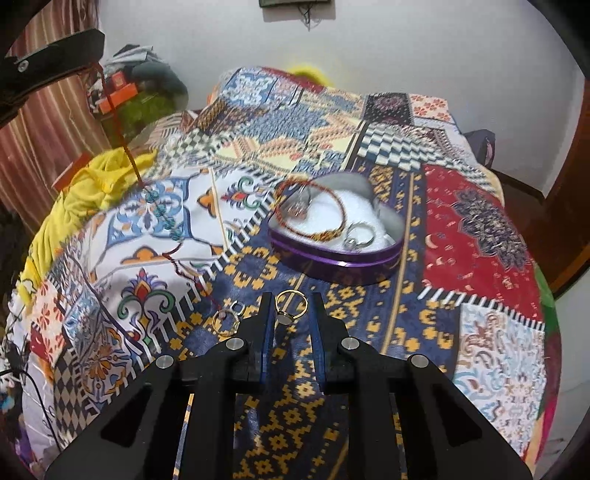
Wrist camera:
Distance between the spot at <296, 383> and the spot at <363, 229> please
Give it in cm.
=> Best guess: 11.6 cm.
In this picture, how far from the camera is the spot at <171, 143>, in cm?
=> About 57.7 cm.
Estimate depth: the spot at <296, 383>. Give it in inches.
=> About 4.5 in from the camera.
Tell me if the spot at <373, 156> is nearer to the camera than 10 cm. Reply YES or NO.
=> NO.
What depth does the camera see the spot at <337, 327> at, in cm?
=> That's 8.9 cm.
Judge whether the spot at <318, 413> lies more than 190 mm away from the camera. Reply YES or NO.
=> NO.
